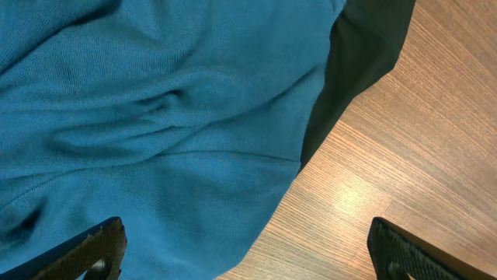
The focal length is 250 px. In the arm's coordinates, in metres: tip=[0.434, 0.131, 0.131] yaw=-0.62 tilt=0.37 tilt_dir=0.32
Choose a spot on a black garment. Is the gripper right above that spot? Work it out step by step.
Black garment: pixel (371, 23)
Going straight down, the gripper lands at: (217, 161)
Error right in the picture ≈ 0.136 m
Error up in the picture ≈ 0.116 m
Picture right, in the arm's axes = (cos(yaw), sin(yaw)) = (cos(-0.62), sin(-0.62)) = (0.814, -0.581)
Picture up, in the arm's axes = (-sin(yaw), cos(yaw)) = (0.581, 0.814)
Move = error right × picture right + error up × picture up = 0.136 × (0.814, -0.581) + 0.116 × (0.581, 0.814) = (0.178, 0.015) m
Target = tip + move = (0.434, 0.131) + (0.178, 0.015) = (0.612, 0.146) m
Distance to move = √(0.178² + 0.015²) = 0.179 m
Lined up (within 0.02 m)? 0.179 ≥ 0.02, so no
